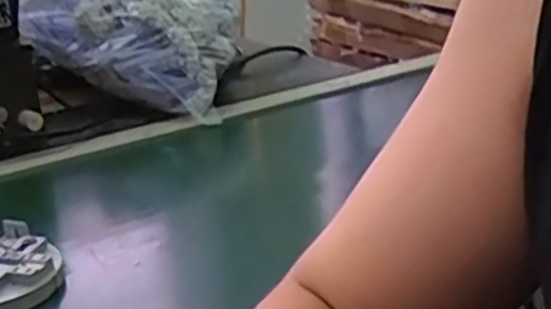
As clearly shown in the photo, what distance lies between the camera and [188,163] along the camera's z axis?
3.204 feet

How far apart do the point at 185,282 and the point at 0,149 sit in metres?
0.511

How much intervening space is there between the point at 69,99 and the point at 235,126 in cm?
31.5

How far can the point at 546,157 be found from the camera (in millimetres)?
269

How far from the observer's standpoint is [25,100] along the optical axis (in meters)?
0.975

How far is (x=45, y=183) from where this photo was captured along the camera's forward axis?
0.842 metres

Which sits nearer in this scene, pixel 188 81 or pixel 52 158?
pixel 52 158

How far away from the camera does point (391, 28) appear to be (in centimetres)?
136.5

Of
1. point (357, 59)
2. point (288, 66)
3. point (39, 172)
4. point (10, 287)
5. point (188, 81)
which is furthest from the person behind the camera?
point (357, 59)

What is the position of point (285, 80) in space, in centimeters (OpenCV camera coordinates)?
(1.4, -10.4, 110.3)

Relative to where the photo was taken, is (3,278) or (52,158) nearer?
(3,278)

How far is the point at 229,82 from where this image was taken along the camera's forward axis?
1.119 m

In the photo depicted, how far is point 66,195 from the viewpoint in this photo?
882mm

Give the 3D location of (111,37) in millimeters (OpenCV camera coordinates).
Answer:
(-200, -142, 944)

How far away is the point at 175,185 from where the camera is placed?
0.995 metres

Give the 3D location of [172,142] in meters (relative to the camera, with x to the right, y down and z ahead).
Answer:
(-0.122, -0.014, 0.920)

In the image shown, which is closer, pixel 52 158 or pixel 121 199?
pixel 52 158

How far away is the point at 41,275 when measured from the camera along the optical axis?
570 millimetres

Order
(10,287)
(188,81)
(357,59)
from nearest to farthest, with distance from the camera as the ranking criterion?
(10,287)
(188,81)
(357,59)

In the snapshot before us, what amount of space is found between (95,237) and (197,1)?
1.068ft

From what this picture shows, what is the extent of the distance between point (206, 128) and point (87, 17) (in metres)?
0.200

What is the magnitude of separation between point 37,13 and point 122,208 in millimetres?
267

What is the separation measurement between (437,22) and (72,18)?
0.614 meters
